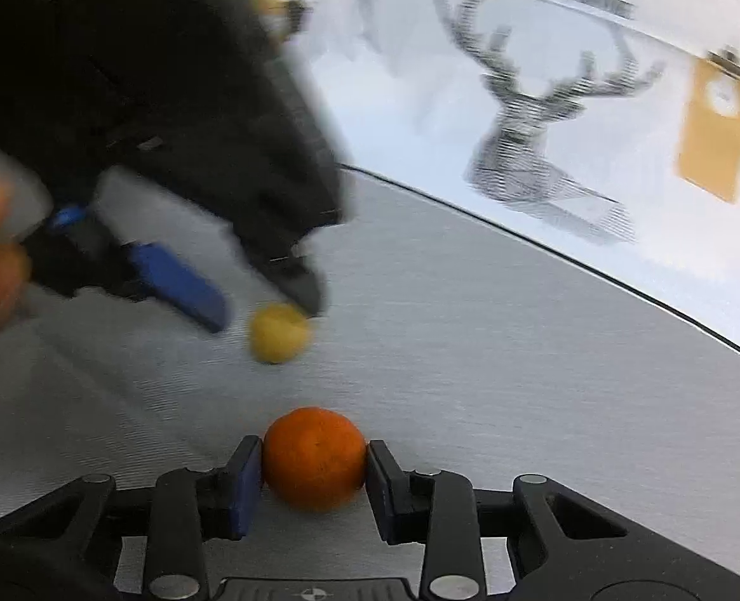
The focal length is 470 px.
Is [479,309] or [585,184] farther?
[585,184]

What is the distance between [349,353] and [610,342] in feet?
0.481

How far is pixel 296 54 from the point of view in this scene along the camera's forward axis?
0.332 meters

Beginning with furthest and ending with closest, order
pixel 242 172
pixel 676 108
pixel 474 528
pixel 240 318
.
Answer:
1. pixel 676 108
2. pixel 240 318
3. pixel 242 172
4. pixel 474 528

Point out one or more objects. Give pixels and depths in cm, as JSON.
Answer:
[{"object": "orange mandarin", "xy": [315, 459], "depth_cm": 13.2}]

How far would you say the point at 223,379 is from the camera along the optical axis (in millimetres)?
200

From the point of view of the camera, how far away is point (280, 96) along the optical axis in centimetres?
9.7

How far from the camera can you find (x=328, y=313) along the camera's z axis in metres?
0.232

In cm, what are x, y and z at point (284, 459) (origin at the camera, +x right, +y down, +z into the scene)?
(-2.5, 4.7, 13.3)

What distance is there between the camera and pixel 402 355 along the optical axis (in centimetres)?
22.0

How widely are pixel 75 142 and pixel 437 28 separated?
34.4 centimetres

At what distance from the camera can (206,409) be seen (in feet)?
0.621

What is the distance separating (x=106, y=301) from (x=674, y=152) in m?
0.406

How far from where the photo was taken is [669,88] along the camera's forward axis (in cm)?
30.1

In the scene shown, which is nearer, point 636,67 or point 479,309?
point 479,309

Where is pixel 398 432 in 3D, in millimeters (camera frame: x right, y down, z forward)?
(13, 55, 194)

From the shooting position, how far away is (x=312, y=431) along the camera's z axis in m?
0.138

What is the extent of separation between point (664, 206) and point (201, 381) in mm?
339
